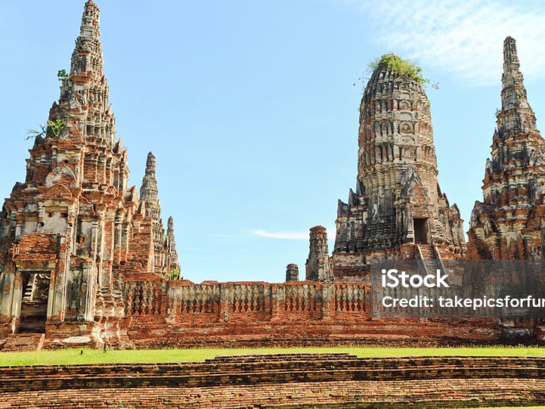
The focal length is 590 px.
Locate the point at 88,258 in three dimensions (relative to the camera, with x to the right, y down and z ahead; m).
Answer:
(-6.24, 1.85, 20.33)

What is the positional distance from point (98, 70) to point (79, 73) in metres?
1.79

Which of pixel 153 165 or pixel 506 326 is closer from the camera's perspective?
pixel 506 326

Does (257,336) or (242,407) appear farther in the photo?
(257,336)

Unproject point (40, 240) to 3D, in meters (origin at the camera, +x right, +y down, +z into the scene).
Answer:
(-7.56, 1.19, 19.57)

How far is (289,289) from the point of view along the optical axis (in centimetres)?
2263

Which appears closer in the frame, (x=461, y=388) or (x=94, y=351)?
(x=461, y=388)

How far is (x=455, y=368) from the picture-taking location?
43.6 feet

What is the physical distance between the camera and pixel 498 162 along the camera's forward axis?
29260 millimetres

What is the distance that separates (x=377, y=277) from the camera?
24881 millimetres

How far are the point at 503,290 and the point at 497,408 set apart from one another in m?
14.7

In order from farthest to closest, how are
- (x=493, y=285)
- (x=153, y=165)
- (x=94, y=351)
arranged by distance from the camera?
(x=153, y=165) > (x=493, y=285) > (x=94, y=351)

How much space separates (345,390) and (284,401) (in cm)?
140

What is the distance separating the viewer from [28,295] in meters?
19.8

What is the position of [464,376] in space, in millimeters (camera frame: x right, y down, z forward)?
(4359, 3896, 13244)

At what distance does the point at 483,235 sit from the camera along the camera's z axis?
95.0 ft

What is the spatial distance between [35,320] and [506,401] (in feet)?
48.9

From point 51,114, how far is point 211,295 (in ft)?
39.6

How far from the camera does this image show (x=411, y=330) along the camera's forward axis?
22642 mm

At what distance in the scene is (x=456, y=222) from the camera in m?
41.8

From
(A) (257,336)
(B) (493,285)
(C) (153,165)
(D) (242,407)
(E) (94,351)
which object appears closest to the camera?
(D) (242,407)

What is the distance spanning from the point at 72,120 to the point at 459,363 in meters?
17.7

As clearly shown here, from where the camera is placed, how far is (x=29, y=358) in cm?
1430
